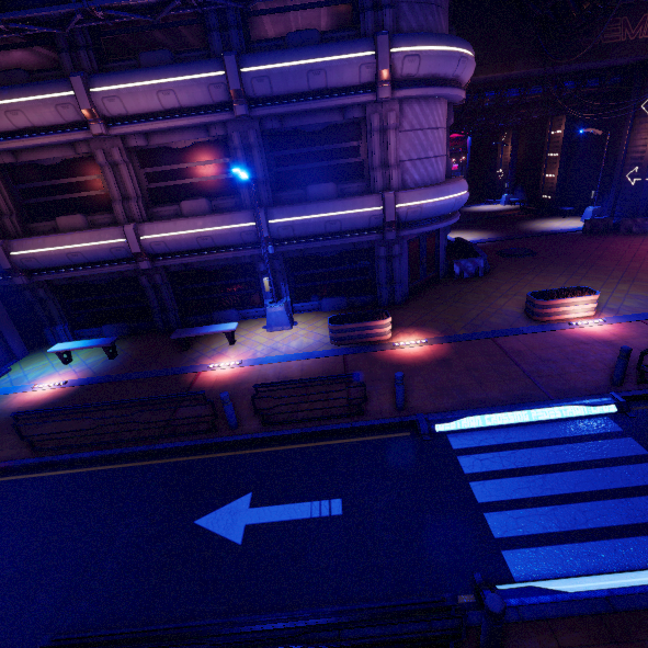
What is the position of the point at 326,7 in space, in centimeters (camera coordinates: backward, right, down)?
(-1189, 9, -1048)

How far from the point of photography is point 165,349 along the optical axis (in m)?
14.2

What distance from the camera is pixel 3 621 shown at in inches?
225

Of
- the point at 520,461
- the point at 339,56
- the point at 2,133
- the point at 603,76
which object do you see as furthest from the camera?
the point at 603,76

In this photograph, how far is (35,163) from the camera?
541 inches

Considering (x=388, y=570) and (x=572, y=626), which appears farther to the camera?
(x=388, y=570)

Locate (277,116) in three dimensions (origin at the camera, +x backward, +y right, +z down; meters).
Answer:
(-12.95, -1.65, -7.49)

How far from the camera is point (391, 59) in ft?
37.4

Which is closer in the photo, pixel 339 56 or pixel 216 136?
pixel 339 56

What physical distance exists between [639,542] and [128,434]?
1109 centimetres

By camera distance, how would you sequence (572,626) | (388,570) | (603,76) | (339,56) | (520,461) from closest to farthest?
1. (572,626)
2. (388,570)
3. (520,461)
4. (339,56)
5. (603,76)

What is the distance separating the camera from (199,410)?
10.1 metres

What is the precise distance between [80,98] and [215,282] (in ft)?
24.1

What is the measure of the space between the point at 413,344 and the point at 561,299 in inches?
209

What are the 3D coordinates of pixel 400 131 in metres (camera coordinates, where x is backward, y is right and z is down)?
(-13.10, 2.86, -7.13)

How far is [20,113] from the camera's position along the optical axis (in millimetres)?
11997

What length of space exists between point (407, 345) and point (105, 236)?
12.0 meters

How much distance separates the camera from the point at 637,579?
487cm

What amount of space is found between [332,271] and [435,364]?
671cm

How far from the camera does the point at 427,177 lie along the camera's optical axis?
14.1 m

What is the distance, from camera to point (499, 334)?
464 inches

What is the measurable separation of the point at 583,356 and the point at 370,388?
633 centimetres

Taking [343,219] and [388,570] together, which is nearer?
[388,570]
